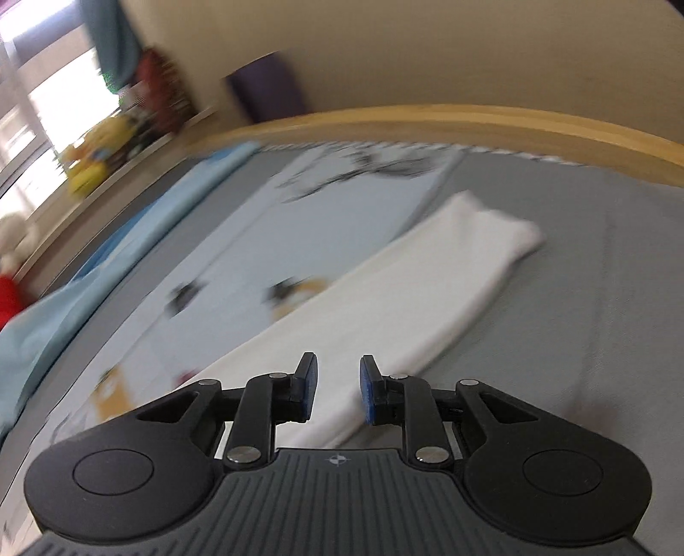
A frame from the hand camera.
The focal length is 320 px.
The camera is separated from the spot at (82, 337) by 45 cm.
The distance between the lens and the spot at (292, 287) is 32 cm.
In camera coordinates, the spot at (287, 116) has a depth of 100 cm.
